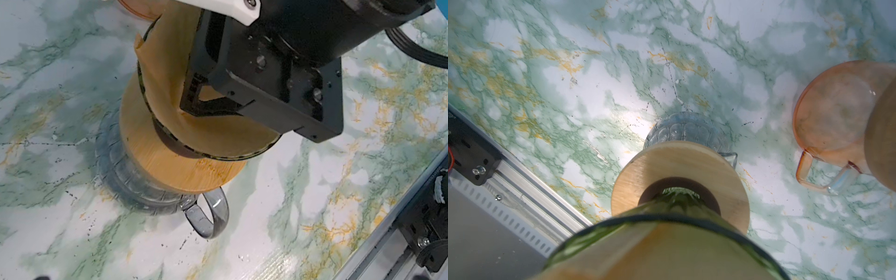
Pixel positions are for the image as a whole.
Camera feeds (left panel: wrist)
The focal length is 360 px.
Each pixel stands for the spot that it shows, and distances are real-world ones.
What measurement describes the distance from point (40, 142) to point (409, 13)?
29.6cm

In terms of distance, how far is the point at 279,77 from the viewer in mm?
147

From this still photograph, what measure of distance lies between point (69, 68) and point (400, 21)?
299 millimetres

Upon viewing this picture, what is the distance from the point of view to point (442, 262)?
1.467 ft

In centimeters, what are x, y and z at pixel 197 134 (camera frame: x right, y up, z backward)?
(-1.3, 0.4, -18.9)

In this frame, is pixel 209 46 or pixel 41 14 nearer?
pixel 209 46

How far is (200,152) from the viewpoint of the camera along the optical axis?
18.9cm

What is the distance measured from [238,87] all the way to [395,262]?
383 mm

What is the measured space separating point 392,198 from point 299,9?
387mm

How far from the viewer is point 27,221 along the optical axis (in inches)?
11.72

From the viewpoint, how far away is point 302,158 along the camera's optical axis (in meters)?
0.418

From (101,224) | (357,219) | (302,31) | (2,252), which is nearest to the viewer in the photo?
(302,31)

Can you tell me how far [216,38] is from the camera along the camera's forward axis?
158mm

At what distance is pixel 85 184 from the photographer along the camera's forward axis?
32.0cm

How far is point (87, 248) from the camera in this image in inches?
12.21

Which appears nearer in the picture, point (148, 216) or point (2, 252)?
point (2, 252)

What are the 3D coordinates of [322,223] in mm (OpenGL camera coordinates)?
(109, -83, -406)
